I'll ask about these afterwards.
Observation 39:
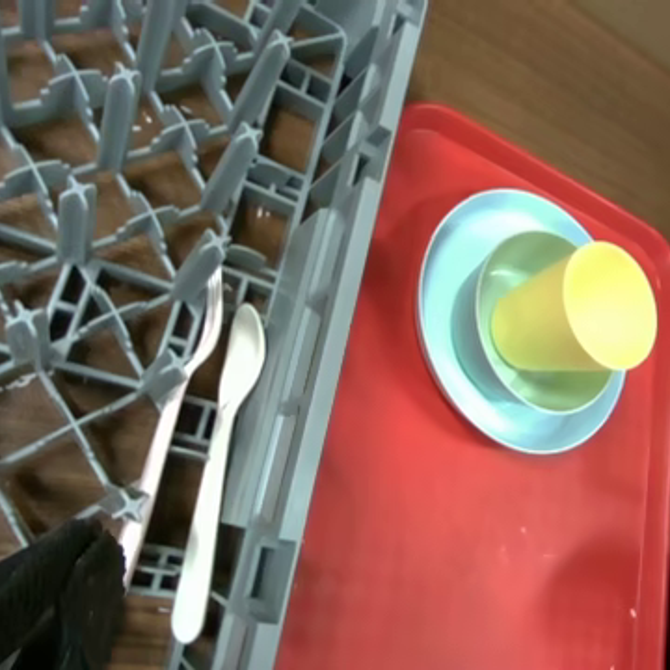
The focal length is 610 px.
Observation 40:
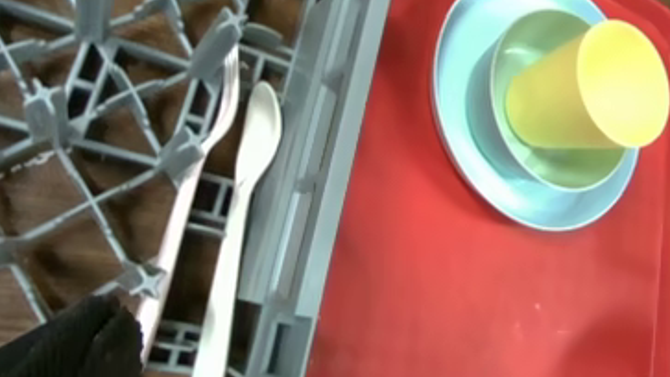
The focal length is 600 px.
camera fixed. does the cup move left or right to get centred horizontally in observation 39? Left.
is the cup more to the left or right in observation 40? Right.
